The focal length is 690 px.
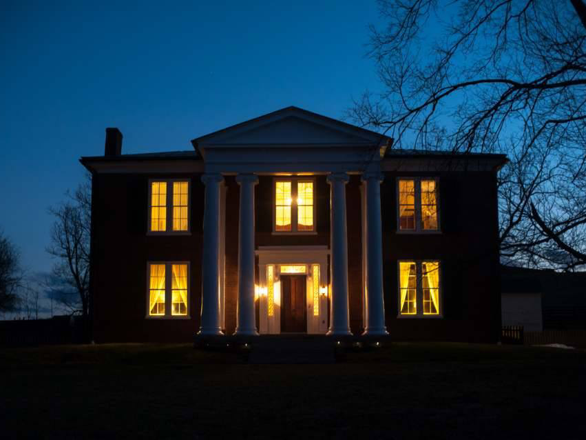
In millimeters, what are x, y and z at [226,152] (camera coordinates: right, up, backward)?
(-2503, 2543, -26233)

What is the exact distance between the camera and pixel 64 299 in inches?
2250

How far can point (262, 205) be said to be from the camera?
28265mm

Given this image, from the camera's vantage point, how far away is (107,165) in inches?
1120

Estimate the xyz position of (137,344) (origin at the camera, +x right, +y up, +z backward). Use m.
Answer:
(-5.97, -4.77, -26.58)

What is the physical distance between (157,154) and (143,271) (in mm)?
5765

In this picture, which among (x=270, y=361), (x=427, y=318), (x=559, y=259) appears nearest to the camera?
(x=559, y=259)

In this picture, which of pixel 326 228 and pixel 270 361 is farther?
pixel 326 228

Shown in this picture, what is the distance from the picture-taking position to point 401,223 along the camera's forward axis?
2810 cm

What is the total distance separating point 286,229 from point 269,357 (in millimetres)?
6775

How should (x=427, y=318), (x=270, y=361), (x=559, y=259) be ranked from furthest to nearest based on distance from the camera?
(x=427, y=318), (x=270, y=361), (x=559, y=259)

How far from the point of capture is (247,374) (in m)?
18.5

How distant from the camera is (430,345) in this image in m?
24.9

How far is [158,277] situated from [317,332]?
683 cm

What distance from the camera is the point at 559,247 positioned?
11.3m

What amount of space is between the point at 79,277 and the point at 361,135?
3396 centimetres

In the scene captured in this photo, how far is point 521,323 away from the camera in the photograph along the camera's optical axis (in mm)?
55478

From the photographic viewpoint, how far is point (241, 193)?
2626 cm

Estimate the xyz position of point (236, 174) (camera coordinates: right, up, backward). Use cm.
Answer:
(-215, 174, -2633)

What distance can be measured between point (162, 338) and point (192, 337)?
48.3 inches

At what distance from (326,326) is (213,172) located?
24.8ft

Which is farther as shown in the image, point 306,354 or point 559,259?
point 306,354
